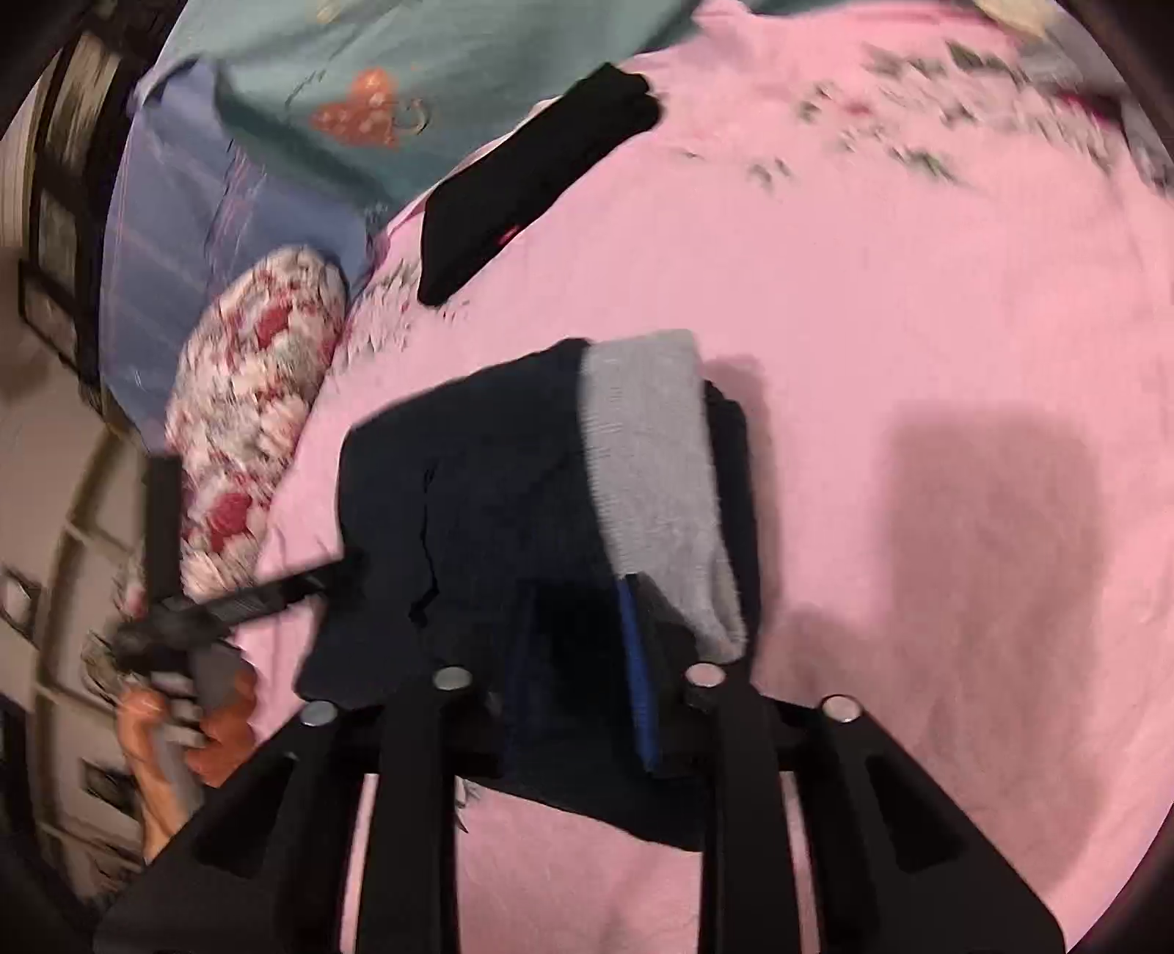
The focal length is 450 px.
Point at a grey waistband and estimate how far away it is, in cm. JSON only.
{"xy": [651, 470], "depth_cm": 13.6}
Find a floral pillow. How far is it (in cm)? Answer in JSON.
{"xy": [248, 412], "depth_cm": 47.1}
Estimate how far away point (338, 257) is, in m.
0.574
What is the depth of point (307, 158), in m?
0.474
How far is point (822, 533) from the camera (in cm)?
13.0
